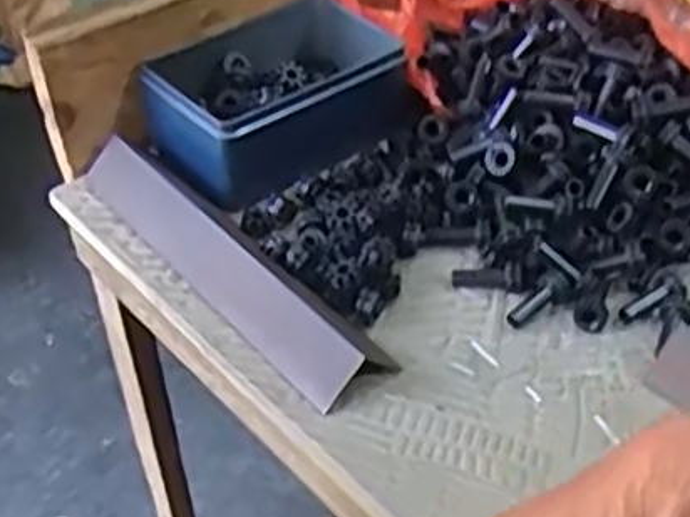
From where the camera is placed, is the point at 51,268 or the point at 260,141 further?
the point at 51,268

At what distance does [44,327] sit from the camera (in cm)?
176.1

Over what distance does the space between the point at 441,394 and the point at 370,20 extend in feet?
0.971

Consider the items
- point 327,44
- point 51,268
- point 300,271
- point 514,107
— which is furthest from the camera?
point 51,268

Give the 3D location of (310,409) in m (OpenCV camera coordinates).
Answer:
(-0.017, 0.074, 0.477)

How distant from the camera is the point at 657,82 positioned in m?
0.581

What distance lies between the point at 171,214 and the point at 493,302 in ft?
0.651

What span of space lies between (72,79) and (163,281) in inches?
5.31

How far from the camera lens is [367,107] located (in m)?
0.637

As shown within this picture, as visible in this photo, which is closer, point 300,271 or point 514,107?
point 300,271

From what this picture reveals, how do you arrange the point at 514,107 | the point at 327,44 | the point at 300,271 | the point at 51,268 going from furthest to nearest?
the point at 51,268
the point at 327,44
the point at 514,107
the point at 300,271

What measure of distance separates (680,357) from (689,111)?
0.527ft

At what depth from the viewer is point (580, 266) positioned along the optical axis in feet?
1.751

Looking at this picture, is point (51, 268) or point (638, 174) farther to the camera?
point (51, 268)

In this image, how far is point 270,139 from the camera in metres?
0.590

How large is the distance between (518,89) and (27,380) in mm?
1301

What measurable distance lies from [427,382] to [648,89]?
22.9 centimetres

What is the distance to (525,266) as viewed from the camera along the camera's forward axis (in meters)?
0.539

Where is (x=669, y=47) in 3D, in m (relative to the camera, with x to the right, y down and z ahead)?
(0.190, -0.123, 0.580)

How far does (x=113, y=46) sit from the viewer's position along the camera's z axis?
595mm

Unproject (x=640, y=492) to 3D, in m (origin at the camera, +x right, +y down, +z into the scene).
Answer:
(0.055, 0.043, 0.178)

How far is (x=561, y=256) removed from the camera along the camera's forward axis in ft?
1.750

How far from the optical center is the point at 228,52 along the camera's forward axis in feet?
2.143
